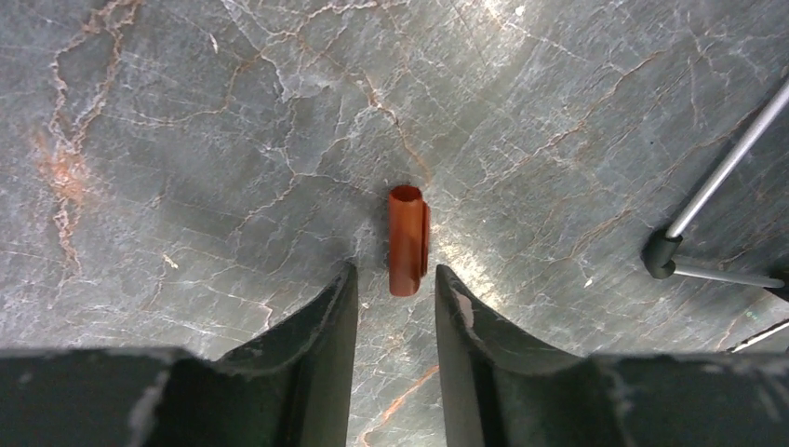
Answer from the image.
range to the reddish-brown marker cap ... 13 centimeters
